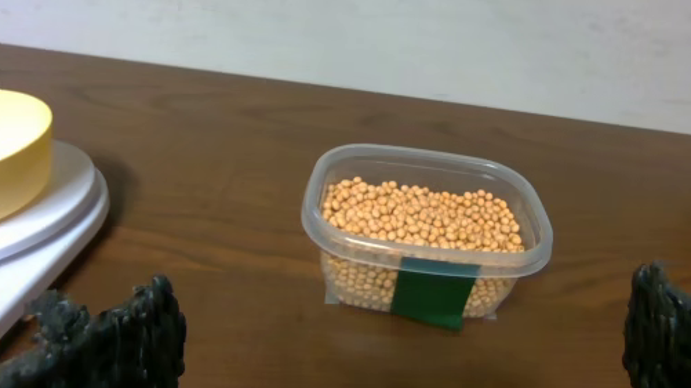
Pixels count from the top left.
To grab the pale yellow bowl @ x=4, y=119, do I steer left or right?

left

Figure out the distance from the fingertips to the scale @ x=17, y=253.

281 millimetres

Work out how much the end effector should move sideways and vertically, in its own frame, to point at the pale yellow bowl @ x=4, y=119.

269 millimetres to the left; 28 millimetres down

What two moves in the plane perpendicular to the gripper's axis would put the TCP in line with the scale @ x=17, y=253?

225 millimetres to the left; 87 millimetres down

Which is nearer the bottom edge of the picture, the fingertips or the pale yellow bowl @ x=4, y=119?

the fingertips

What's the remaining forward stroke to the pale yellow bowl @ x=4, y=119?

216 millimetres

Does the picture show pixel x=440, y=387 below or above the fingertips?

below

